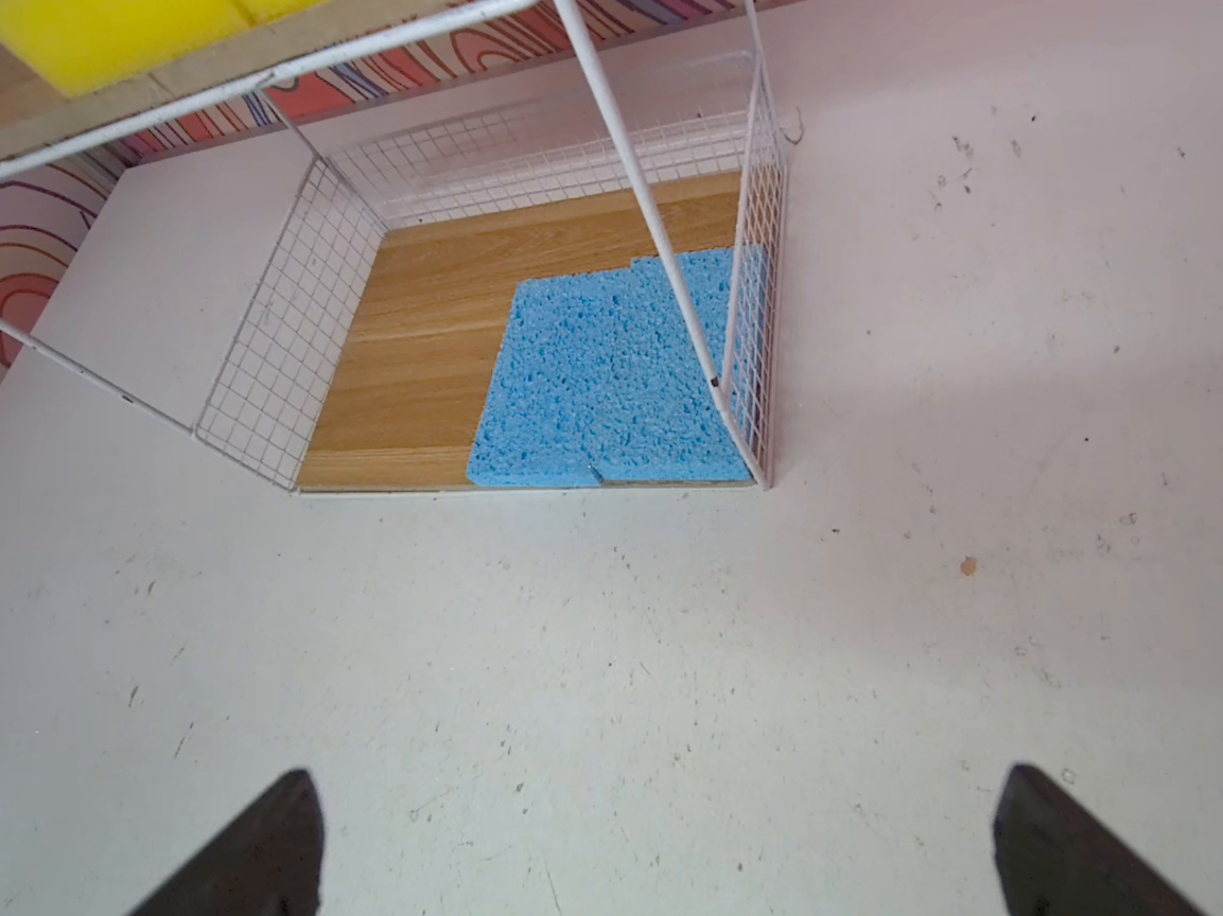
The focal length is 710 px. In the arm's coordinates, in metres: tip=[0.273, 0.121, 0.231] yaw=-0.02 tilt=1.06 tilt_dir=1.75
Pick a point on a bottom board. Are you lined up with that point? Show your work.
Bottom board: pixel (408, 391)
Going straight down, the gripper lands at: (837, 853)
Offset right in the picture: about -0.225 m
Offset up in the picture: about 0.234 m
Picture right, in the arm's axes = (cos(yaw), sin(yaw)) = (cos(-0.02), sin(-0.02)) = (1.000, -0.020)
Picture up, in the arm's axes = (-sin(yaw), cos(yaw)) = (0.020, 1.000)
Move = offset right * picture right + offset up * picture up = -0.225 * (1.000, -0.020) + 0.234 * (0.020, 1.000) = (-0.220, 0.239) m
Target = tip + move = (0.273, 0.121) + (-0.220, 0.239) = (0.053, 0.360) m
Distance to move = sqrt((-0.220)^2 + 0.239^2) = 0.325 m
Lined up (within 0.02 m)? 0.325 >= 0.02, so no
